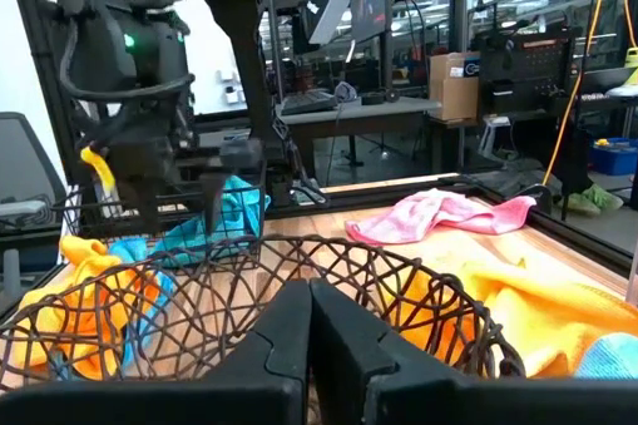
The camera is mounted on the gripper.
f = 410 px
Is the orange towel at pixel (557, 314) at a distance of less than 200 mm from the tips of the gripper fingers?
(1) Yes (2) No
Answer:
(2)
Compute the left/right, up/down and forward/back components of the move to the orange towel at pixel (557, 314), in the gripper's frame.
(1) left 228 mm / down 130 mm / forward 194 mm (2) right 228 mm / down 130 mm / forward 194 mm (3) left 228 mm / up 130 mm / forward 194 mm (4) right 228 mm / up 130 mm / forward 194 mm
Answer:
(2)
